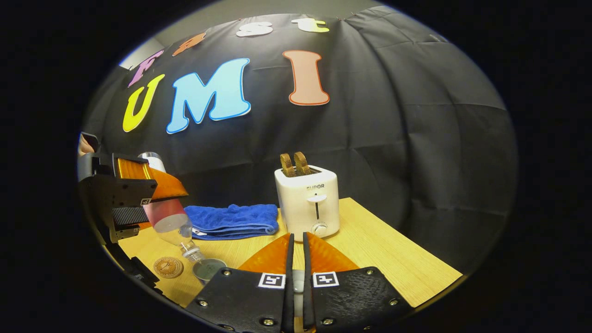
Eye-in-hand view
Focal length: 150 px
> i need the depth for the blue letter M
0.414 m
